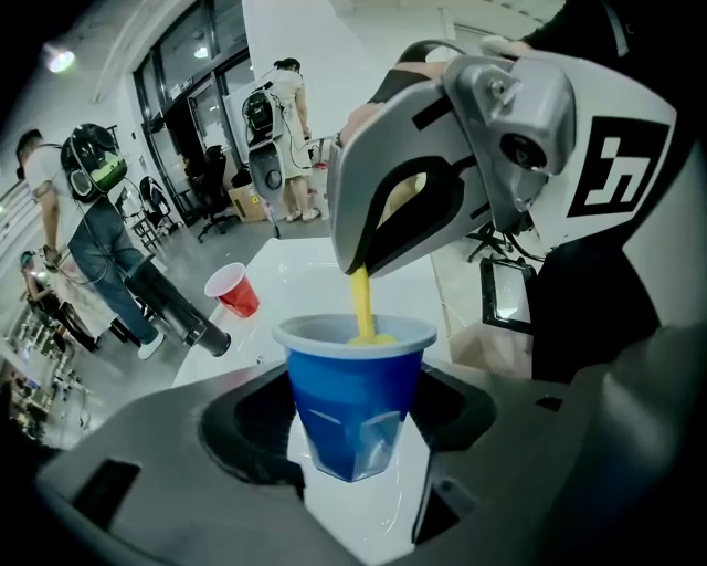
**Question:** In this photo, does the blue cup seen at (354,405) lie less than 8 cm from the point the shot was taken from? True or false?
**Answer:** true

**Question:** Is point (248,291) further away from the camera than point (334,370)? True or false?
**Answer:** true

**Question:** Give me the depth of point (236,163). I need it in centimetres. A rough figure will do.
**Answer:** 207

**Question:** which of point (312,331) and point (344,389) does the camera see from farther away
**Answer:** point (312,331)

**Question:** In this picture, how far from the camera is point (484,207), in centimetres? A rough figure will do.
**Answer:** 8

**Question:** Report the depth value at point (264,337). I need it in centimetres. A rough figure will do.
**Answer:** 24

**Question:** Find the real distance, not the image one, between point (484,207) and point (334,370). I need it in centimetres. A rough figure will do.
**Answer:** 11

